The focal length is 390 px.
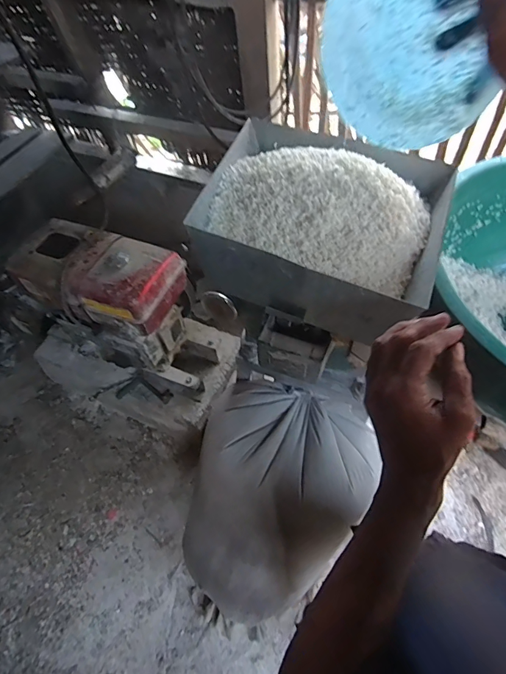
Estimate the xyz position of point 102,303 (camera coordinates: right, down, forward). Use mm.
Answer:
(-389, -88, 1009)

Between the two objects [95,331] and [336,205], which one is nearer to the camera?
[336,205]

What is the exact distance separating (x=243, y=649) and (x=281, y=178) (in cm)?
129.7

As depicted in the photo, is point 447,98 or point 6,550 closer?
point 447,98

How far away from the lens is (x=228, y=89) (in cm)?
122.3

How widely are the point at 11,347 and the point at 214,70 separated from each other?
1.310m

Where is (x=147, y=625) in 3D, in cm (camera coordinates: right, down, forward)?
(-32.4, 88.4, 119.4)

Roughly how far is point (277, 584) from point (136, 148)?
4.938 feet

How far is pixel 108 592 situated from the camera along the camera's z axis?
123.1 centimetres

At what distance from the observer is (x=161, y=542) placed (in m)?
1.289

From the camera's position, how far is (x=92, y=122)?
144.2 cm

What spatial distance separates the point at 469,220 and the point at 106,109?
1250 mm

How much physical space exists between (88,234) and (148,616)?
115.8cm

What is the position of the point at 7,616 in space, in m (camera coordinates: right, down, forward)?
(-0.759, 0.865, 1.206)

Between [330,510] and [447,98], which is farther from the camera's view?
[330,510]

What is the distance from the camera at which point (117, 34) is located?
1199mm

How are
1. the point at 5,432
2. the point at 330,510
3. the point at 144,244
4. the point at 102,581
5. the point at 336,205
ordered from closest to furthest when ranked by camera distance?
the point at 336,205 → the point at 330,510 → the point at 144,244 → the point at 102,581 → the point at 5,432

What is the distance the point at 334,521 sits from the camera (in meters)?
0.841

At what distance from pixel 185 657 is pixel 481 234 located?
1.356 m

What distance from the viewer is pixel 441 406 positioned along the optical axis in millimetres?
307

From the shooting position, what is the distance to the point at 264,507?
0.894 m

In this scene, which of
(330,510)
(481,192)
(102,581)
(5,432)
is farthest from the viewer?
(5,432)

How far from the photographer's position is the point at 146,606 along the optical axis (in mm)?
1216
